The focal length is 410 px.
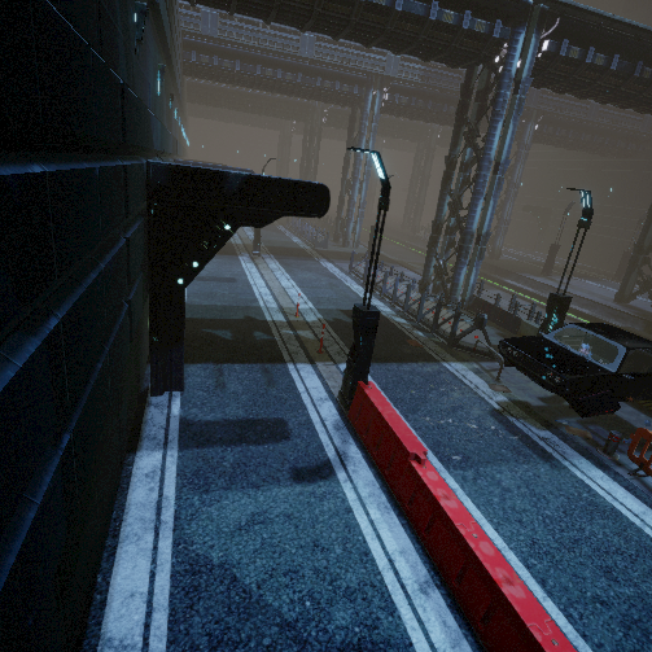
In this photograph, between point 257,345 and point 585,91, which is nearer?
point 257,345

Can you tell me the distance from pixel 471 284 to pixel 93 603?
17.9 m

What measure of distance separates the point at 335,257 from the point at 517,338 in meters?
19.0

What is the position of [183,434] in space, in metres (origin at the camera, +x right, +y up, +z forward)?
(-2.81, -2.15, 8.11)

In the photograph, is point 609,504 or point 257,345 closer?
point 609,504

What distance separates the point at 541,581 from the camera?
19.8 feet

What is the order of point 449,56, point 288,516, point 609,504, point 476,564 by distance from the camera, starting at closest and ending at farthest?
point 476,564, point 288,516, point 609,504, point 449,56

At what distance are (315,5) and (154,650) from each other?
671 inches

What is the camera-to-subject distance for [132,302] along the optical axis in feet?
20.7

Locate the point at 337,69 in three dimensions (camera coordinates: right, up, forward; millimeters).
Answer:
(774, 17159, 27945)

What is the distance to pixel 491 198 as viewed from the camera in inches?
706

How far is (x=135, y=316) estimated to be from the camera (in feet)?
21.7

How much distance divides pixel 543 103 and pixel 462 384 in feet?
101

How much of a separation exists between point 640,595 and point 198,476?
22.9ft

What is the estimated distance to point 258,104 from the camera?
40810 millimetres

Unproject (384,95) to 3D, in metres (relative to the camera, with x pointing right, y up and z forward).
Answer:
(4.20, 16.61, 30.12)

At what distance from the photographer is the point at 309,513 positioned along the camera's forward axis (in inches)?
262

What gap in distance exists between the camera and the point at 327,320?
15.7 meters

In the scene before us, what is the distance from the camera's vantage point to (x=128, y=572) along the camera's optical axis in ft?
17.4

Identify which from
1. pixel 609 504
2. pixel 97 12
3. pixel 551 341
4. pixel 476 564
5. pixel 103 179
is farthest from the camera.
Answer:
pixel 551 341

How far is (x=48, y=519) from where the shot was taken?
8.66 ft

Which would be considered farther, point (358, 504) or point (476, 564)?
point (358, 504)

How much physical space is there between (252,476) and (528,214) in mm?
52430
